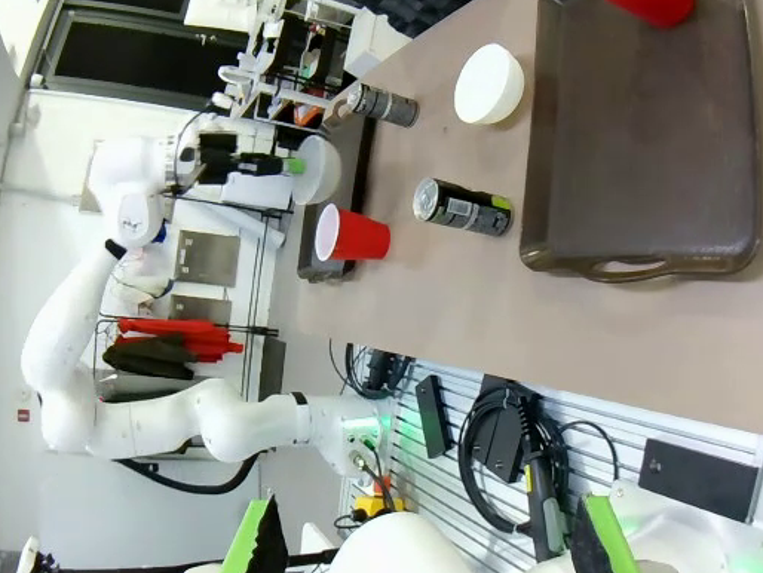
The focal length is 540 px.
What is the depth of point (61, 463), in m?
3.758
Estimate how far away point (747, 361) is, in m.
0.383
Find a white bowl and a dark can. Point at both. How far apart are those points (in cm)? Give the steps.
White bowl: at (489, 91), depth ≈ 61.6 cm
Dark can: at (441, 202), depth ≈ 58.7 cm
Offset across the image ≈ 17.1 cm
Depth offset = 61.6 − 58.7 = 2.9 cm
Distance = √(offset across the image² + depth offset²) = √(17.1² + 2.9²) = 17.3 cm
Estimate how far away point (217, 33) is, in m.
3.795
